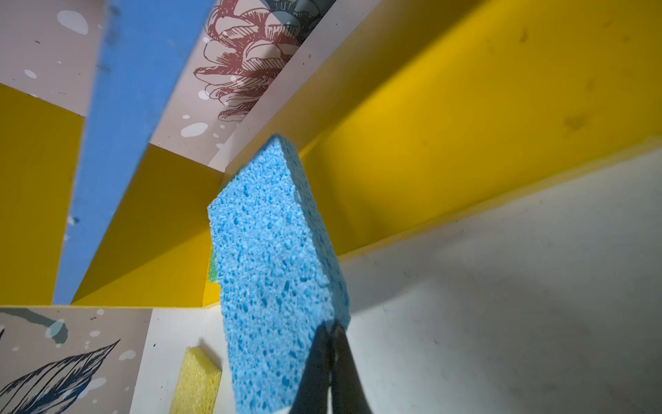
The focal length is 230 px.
Q1. How far is point 473,32 from point 503,179? (in m) Round it.
A1. 0.09 m

Q2. How far is point 463,34 from point 527,298? (in m) Round it.
A2. 0.14 m

Q3. How far is point 94,323 from point 75,233? (in m) Round it.
A3. 0.58 m

Q4. What's the z-distance of point 503,179 from the camera? (in m) Round it.
A4. 0.11 m

Q5. Please tell me the depth of point 94,323 as seen from the camera. (in m) Round it.
A5. 0.48 m

Q6. Which of these is closer to the viewer: point 463,34 or point 527,298?
A6. Point 527,298

Q7. Please tell me the depth of point 602,147 as seen from the camera. (in m) Round it.
A7. 0.09 m

Q8. What depth would a depth sensor at the camera report for point 473,32? (in m) Round it.
A8. 0.14 m

